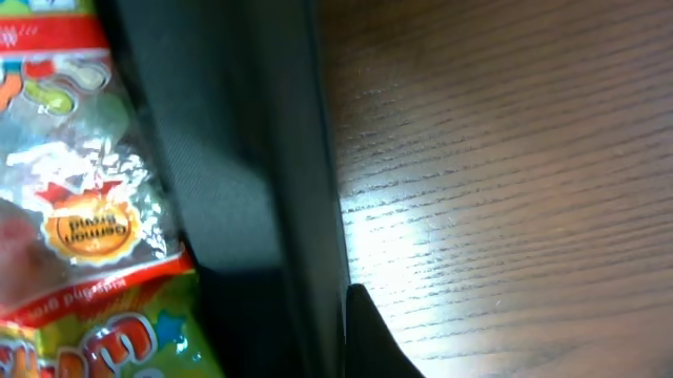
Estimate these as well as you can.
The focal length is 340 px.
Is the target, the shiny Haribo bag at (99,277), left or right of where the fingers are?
left
